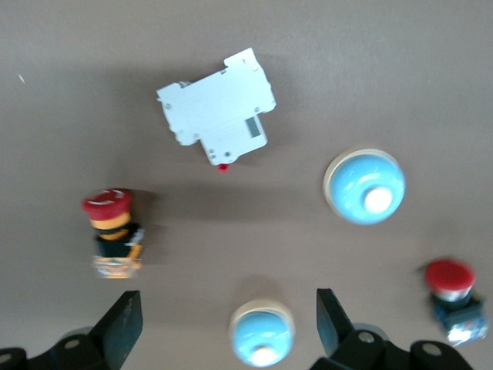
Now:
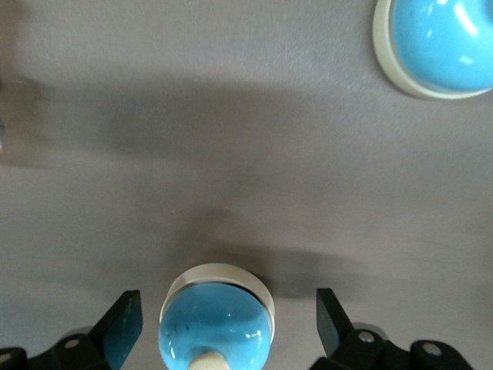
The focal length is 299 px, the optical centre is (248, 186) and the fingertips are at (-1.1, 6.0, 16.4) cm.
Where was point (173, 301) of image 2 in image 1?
[238, 324]
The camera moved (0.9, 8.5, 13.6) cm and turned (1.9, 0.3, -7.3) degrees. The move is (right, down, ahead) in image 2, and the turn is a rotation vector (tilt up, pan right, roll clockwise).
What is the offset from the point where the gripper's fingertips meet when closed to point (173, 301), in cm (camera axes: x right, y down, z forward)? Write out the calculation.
Same point in image 1: (238, 324)
Lens distortion: small
Corrected for the turn = (238, 324) rotated by (-1.9, -0.3, 7.3) degrees = (218, 334)
Disparity in x = 218 − 173 = 45 px
Pixels from centre = 218 − 248 = -30 px
Depth = (focal length × move right − pixels from centre × move ahead) ÷ disparity = (299 × 0.9 − (-30) × 13.6) ÷ 45 = (269.1 − (-408)) ÷ 45 = 677.1 ÷ 45 = 15.0 cm
Right of the camera = (x − centre x) × depth ÷ focal length = (173 − 248) × 15.0 ÷ 299 = -3.8 cm
Down from the camera = (y − centre y) × depth ÷ focal length = (301 − 186) × 15.0 ÷ 299 = 5.8 cm
Offset = (right, down, depth) − fingertips = (-3.8, 5.8, 15.0) − (-1.1, 6.0, 16.4) = (-2.7, -0.2, -1.4) cm
Would the fingertips close on that exact spot? maybe
